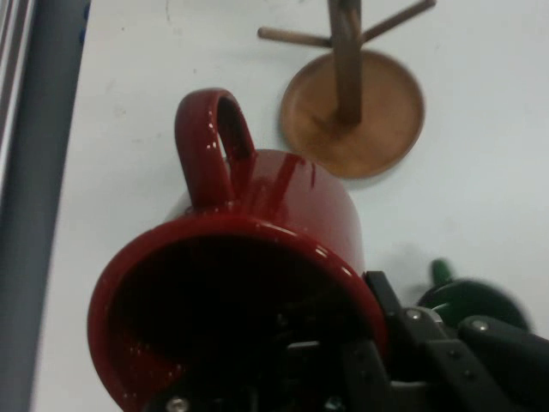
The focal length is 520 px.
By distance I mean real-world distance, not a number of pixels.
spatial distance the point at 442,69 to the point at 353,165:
5.8 inches
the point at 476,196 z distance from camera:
20.1 inches
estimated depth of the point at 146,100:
23.9 inches
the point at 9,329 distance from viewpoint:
23.3 inches
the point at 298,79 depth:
22.1 inches
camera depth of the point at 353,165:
20.8 inches
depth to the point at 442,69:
22.1 inches
